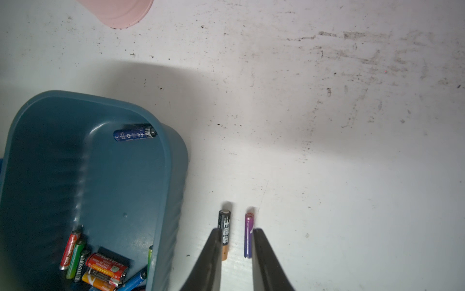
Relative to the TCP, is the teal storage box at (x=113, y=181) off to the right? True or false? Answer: false
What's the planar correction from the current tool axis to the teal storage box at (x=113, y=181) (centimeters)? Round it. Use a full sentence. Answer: The in-plane displacement from the gripper axis to the teal storage box at (x=113, y=181) amounts to 15 centimeters left and 4 centimeters down.
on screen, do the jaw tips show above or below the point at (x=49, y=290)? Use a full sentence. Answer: In the photo, the jaw tips are above the point at (x=49, y=290).
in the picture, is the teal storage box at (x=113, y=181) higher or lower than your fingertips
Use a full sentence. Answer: The teal storage box at (x=113, y=181) is higher in the picture.
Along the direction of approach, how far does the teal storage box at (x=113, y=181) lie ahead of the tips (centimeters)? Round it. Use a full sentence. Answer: In the pointing direction, the distance still to close between the jaws and the teal storage box at (x=113, y=181) is 10 centimeters.
